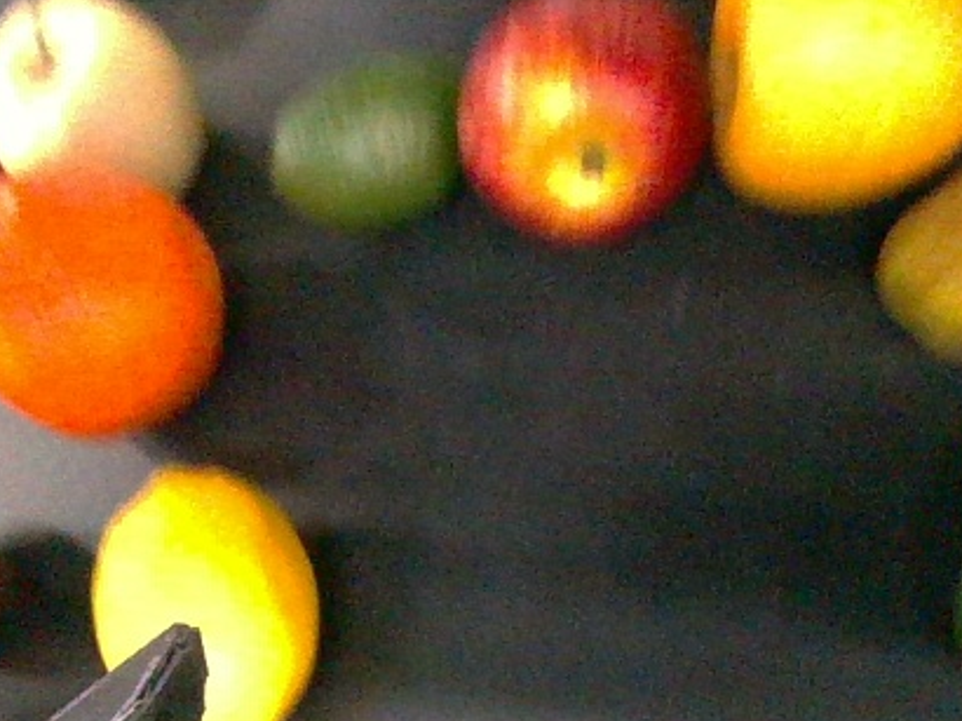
Where does the yellow-green apple at column 83, row 78 sit laterally compared with the fingertips? [mm] Answer: Something like 160 millimeters to the left.
Where does the lemon at column 202, row 553 sit laterally compared with the fingertips? [mm] Answer: Something like 92 millimeters to the left.
How far must I push the gripper forward so the fingertips line up with the lemon at column 202, row 553? [mm] Answer: 136 millimeters in the pointing direction.
Forward distance along the gripper's axis, fingertips to the yellow-green apple at column 83, row 78? [mm] Answer: I'd say 281 millimeters.
Say whether I should move up or down, in my camera's view, to point at the yellow-green apple at column 83, row 78. Answer: Nudge it up.
